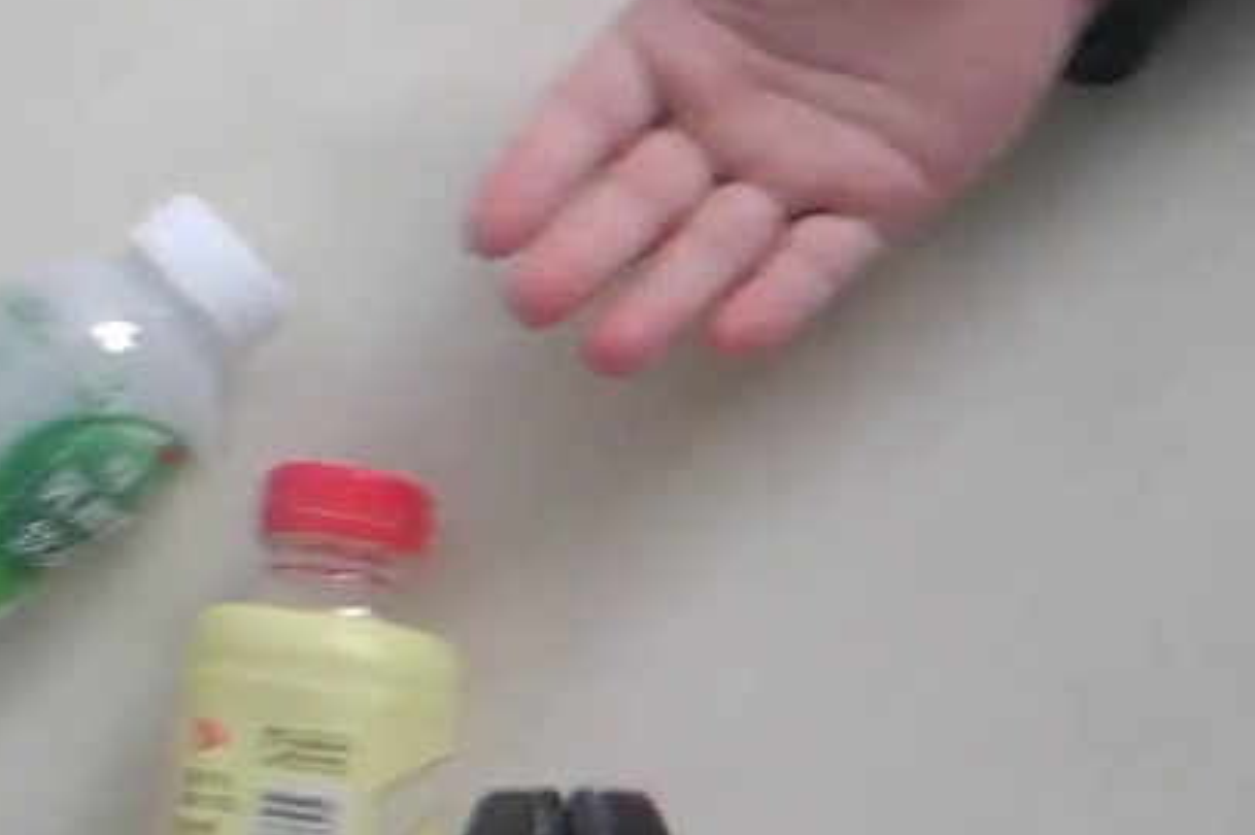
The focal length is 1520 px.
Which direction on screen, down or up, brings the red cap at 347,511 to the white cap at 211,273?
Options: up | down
up

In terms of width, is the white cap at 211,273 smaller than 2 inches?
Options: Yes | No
Yes

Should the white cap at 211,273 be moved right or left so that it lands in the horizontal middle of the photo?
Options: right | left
right

